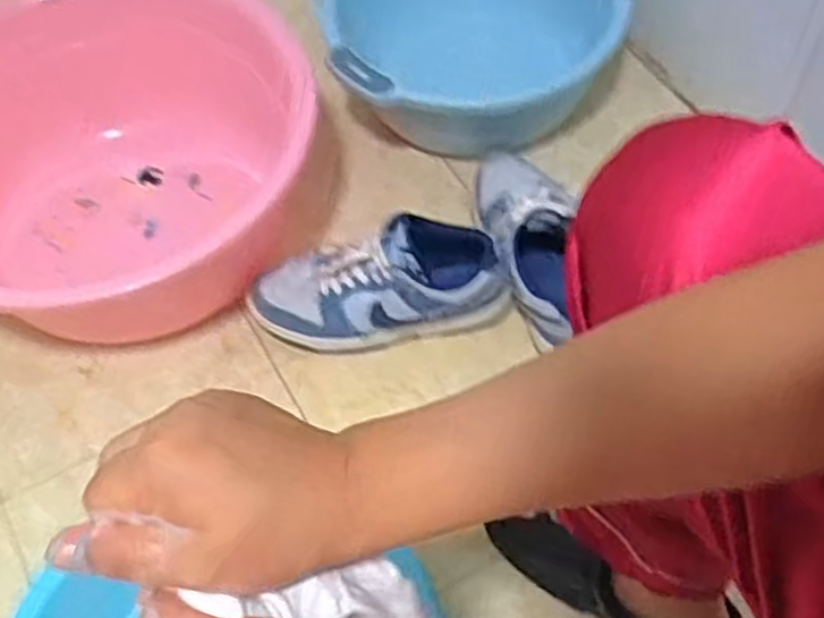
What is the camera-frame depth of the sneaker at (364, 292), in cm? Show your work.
Opposite edges: (250, 311), (499, 257)
Real size across the view ≈ 27.5 cm
Size in pixels = √((499 − 250)² + (311 − 257)²) = 255 px
Focal length ≈ 840 px
Distance from the camera = focal length × real size / size in pixels = 840 × 27.5 / 255 = 90.6 cm
